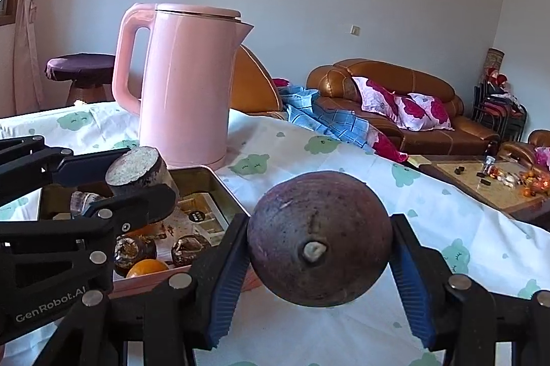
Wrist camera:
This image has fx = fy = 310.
The round brown fruit at x=320, y=231: how wide, in millimeters? Reply in plain English. The breadth of the round brown fruit at x=320, y=231 is about 47 millimeters.
Let me know the depth of the round brown fruit at x=320, y=231. (Unit: millimeters) Reply in plain English. Seen from the camera, the round brown fruit at x=320, y=231 lies at a depth of 88 millimeters.
